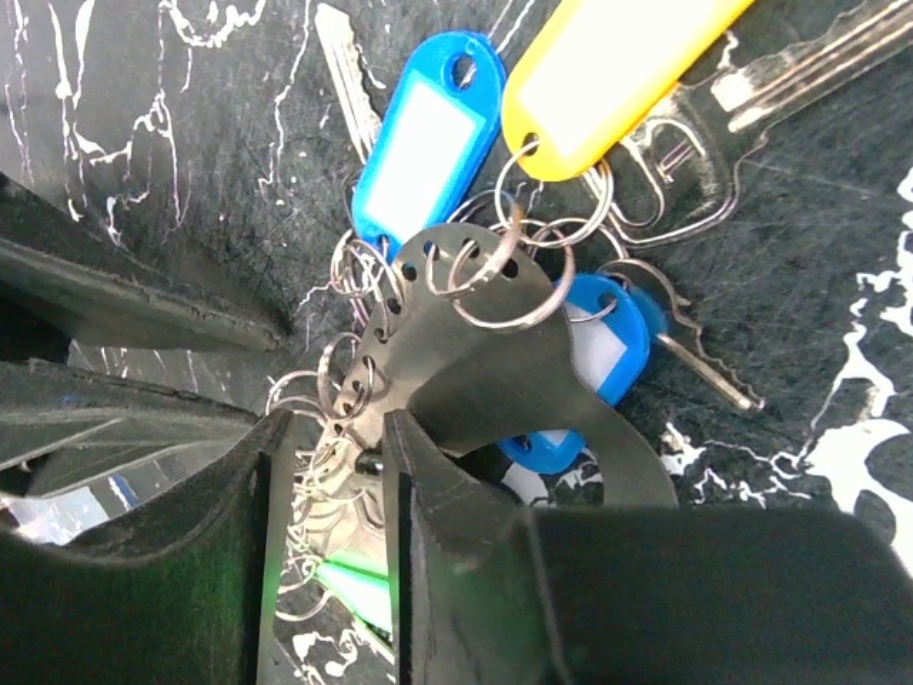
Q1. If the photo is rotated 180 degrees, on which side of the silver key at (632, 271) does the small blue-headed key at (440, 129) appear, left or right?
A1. right

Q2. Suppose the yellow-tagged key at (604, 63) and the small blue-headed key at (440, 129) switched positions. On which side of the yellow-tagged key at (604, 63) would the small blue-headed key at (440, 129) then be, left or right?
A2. right

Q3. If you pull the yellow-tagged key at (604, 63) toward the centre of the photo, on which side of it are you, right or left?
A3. left

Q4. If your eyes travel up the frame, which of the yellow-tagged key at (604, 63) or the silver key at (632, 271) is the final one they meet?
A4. the yellow-tagged key

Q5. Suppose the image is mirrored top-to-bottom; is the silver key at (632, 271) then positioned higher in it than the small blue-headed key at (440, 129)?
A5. yes

